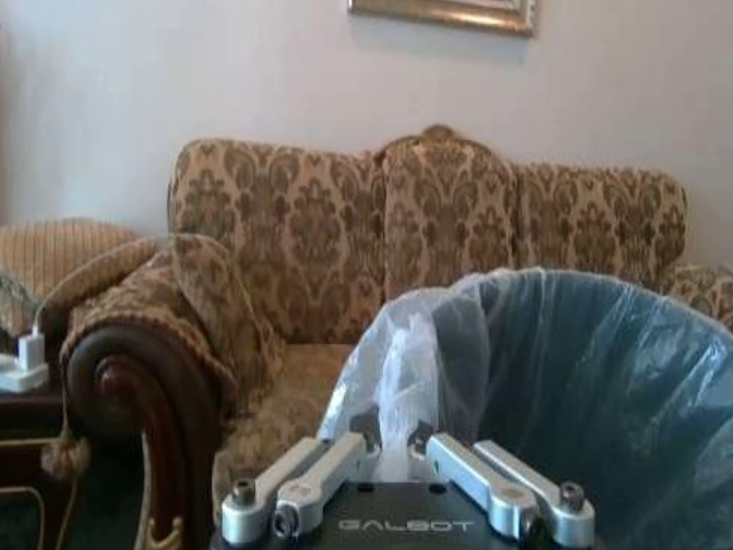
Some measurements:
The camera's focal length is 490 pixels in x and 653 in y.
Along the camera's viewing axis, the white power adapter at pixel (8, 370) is 1.16 metres out.
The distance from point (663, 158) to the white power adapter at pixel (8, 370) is 2.62 metres.
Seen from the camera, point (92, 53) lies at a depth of 1.80 metres.
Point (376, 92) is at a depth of 2.03 metres.
